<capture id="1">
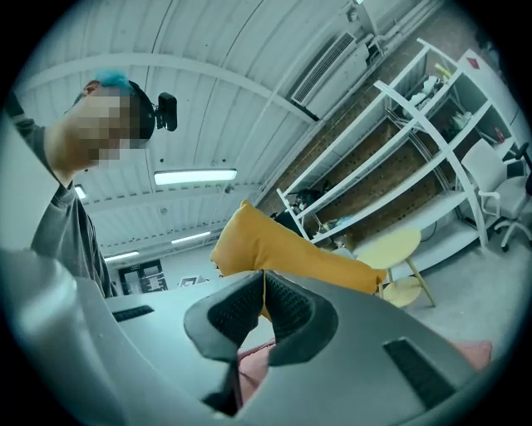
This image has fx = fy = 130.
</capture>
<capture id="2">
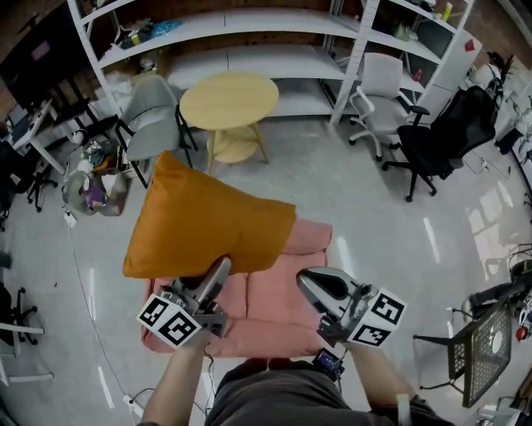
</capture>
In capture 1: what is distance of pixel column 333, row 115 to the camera 1.73 m
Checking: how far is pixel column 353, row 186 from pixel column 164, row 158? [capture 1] 2.93 m
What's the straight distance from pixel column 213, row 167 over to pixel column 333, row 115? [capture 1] 2.33 m
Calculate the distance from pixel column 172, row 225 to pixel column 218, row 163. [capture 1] 2.45 m
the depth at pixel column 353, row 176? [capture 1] 1.22 m
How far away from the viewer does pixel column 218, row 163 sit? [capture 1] 2.13 m
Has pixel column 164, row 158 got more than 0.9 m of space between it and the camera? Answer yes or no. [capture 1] yes
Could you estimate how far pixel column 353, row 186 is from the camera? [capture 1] 1.75 m
